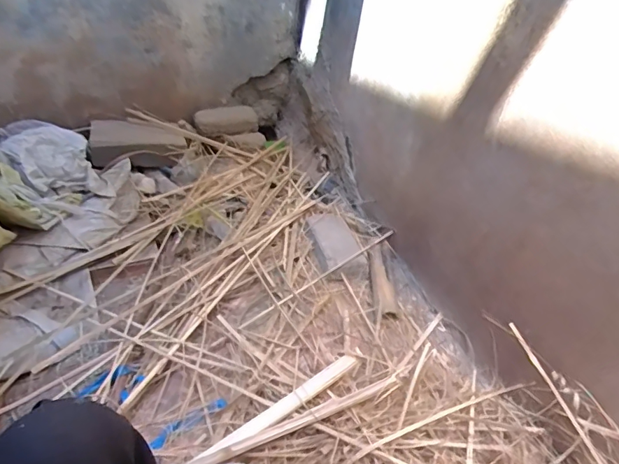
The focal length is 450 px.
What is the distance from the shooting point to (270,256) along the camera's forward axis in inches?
47.41

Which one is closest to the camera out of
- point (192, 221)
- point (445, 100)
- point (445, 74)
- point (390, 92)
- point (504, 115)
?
point (504, 115)

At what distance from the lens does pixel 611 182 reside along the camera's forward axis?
2.099 feet

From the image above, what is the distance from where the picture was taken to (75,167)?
118.4 centimetres

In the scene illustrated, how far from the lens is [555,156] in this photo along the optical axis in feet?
2.348

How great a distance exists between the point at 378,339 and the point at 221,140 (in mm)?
808

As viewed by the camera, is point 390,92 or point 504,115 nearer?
point 504,115

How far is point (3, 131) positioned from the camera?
121.8cm

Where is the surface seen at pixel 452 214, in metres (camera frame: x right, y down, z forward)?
(0.308, -0.039, 1.001)

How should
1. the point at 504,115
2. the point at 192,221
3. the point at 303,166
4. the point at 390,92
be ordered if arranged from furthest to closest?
1. the point at 303,166
2. the point at 192,221
3. the point at 390,92
4. the point at 504,115

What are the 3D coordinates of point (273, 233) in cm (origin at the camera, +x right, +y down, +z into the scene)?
(-9.8, 0.5, 122.2)

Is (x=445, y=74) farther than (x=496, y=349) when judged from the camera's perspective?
Yes

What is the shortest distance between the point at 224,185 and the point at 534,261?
0.848 meters

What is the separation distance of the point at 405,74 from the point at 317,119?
0.991 feet

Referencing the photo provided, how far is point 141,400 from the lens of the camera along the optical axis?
0.890 metres

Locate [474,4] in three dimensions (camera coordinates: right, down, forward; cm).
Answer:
(43.4, -60.2, 122.7)

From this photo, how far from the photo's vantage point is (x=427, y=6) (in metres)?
1.191

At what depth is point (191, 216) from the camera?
1.203 m

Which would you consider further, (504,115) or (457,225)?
(457,225)

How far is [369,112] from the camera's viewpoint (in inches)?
46.03

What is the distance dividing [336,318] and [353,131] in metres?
0.531

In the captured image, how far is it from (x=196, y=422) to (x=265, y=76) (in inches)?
42.71

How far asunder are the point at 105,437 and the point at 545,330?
2.449 ft
